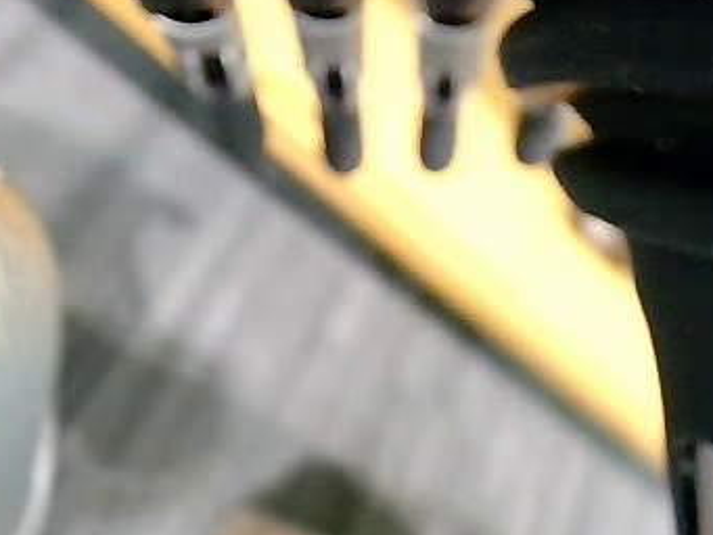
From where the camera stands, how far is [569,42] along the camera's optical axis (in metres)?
0.066

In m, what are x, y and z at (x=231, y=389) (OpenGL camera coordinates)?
(-0.121, -0.119, -0.606)

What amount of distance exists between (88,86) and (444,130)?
1.647 feet

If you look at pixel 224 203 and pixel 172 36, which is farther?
pixel 224 203

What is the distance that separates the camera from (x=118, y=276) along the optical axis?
1.845 feet

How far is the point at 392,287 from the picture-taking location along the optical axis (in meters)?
0.733

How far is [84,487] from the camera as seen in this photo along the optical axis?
0.522 meters

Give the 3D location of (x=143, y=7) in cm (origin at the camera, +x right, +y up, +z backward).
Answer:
(-4.0, 4.8, -12.0)

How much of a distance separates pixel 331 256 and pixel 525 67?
620mm

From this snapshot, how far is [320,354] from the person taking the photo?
0.666 metres

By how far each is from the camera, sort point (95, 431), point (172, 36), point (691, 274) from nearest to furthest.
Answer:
point (691, 274)
point (172, 36)
point (95, 431)

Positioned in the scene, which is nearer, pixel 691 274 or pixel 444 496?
pixel 691 274

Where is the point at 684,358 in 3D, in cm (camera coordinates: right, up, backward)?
(3.9, -1.1, -7.4)

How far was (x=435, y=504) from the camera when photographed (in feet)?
2.381

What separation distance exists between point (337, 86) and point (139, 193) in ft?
1.539

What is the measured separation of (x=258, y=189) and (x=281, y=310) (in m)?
0.127

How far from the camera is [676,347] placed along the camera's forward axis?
75mm

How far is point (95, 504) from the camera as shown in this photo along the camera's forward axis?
524 millimetres

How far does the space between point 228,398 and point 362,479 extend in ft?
0.591

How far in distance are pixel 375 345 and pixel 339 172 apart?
53.8 centimetres

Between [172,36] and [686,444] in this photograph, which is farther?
[172,36]

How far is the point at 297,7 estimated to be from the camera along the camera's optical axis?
0.120 meters

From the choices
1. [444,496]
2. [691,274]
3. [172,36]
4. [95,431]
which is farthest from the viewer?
[444,496]
